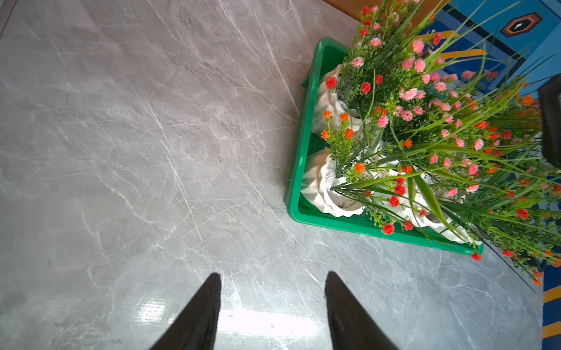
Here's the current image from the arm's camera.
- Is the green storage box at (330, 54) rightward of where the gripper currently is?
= Yep
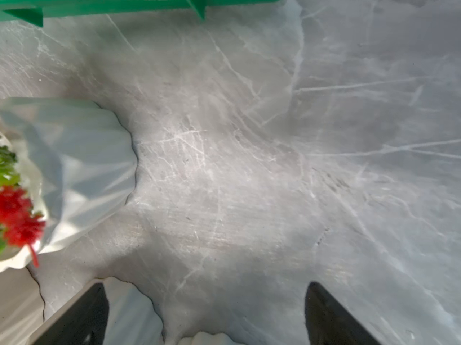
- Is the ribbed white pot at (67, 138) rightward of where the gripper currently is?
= Nope
